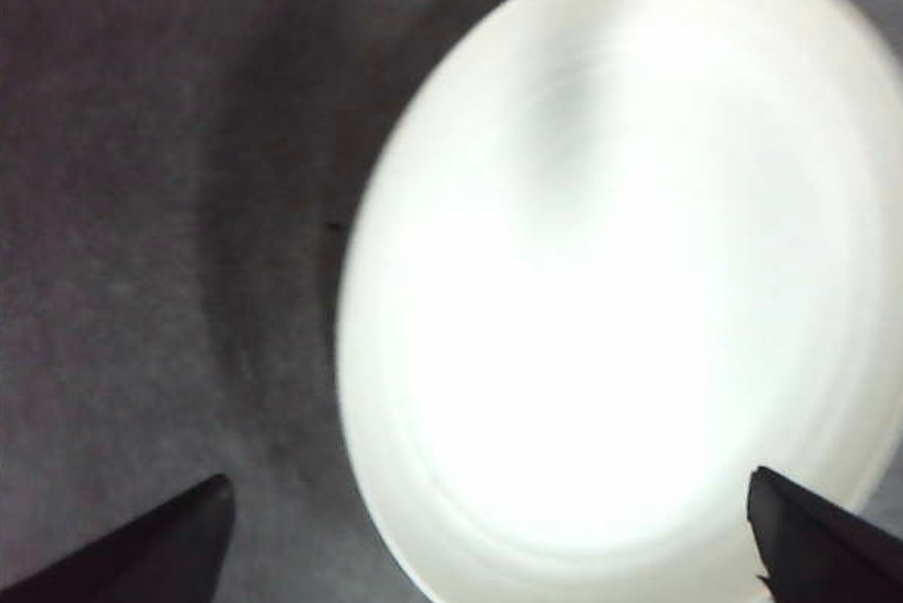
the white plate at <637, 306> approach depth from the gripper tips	102 millimeters.
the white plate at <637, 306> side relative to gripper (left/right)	Right.
